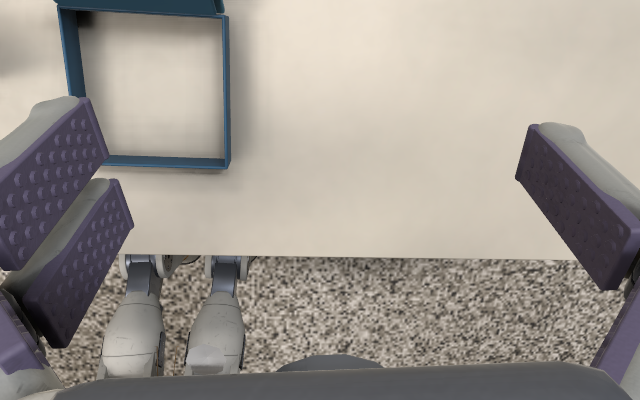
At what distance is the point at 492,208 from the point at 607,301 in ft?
4.50

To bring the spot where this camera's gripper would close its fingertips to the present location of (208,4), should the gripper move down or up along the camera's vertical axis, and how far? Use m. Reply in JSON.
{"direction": "up", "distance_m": 0.145}

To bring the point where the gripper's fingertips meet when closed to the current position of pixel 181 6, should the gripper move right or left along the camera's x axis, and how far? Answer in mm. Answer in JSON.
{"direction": "left", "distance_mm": 112}

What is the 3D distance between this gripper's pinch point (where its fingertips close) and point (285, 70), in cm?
32.4

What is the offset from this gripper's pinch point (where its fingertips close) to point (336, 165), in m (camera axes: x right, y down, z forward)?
(0.018, -0.024, 0.339)

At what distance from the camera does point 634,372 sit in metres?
0.06

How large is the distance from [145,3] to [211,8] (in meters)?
0.05

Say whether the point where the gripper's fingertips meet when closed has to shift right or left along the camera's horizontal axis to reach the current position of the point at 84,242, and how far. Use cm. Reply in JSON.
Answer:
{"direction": "left", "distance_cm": 6.0}

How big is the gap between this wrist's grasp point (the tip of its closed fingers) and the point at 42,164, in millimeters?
70

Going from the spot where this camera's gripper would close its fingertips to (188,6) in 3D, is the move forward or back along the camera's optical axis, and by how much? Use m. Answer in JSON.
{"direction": "forward", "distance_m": 0.229}

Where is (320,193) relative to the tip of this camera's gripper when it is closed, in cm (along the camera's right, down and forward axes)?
(0.1, 0.5, 34.8)

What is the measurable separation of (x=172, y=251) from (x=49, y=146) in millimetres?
409

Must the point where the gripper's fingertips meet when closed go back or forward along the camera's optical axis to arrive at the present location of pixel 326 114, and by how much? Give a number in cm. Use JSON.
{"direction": "forward", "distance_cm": 31.9}

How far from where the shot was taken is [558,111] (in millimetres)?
469

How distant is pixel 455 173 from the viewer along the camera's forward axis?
1.589 feet

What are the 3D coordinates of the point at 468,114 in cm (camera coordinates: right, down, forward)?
(15.5, -8.9, 46.3)

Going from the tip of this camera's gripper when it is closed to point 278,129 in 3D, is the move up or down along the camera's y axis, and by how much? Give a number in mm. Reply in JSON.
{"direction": "up", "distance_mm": 60}

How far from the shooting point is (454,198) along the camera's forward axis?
0.49m

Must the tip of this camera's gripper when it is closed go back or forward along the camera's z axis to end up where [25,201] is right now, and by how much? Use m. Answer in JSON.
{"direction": "back", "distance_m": 0.040}

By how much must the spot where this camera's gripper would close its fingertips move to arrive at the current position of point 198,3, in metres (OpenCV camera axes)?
(-0.097, -0.145, 0.224)
